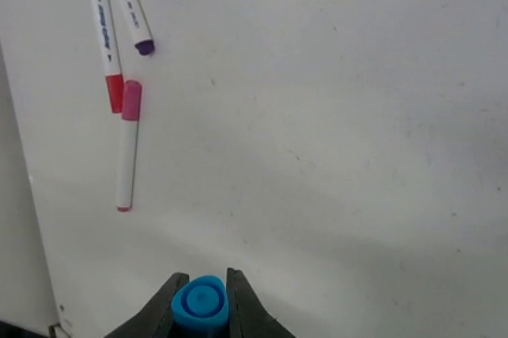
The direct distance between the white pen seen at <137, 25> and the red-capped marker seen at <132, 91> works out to 5 cm.
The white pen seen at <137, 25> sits 33 cm from the camera.
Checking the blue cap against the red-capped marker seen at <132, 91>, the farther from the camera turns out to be the red-capped marker.
